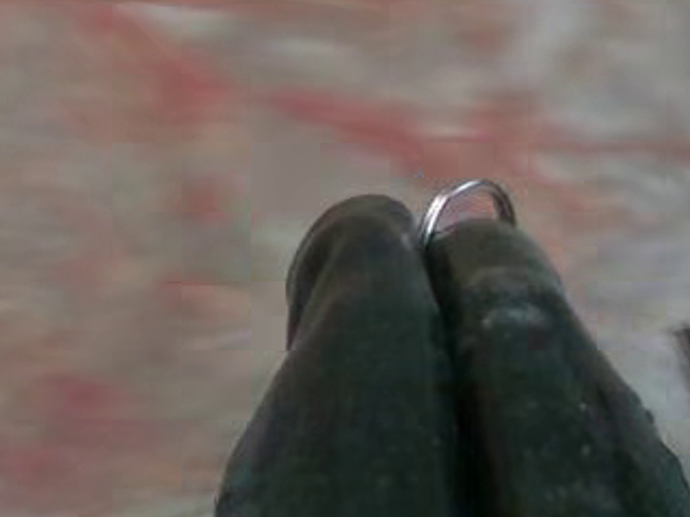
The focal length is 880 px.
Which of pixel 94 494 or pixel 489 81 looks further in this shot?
pixel 94 494

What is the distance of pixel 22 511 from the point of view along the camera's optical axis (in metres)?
0.488

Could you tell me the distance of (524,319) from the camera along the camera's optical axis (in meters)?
0.067

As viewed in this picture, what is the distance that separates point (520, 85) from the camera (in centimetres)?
36.3

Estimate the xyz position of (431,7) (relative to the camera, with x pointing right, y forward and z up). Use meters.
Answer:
(0.031, 0.317, 0.092)

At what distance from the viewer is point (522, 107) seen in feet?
1.222

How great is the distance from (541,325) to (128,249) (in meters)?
0.312

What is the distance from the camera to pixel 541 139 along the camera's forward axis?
394 millimetres

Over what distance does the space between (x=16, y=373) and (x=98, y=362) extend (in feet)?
0.116

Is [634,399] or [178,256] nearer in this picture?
[634,399]

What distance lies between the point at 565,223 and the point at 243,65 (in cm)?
21.2

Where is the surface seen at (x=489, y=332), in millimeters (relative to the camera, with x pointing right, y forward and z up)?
(11, 67, -6)

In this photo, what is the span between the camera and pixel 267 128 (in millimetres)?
336

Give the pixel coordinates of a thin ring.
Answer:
(463, 197)

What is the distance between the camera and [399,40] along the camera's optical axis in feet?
1.060

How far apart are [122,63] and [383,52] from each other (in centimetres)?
9.5

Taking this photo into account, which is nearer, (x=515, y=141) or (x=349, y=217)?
(x=349, y=217)

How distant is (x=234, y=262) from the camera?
389 millimetres
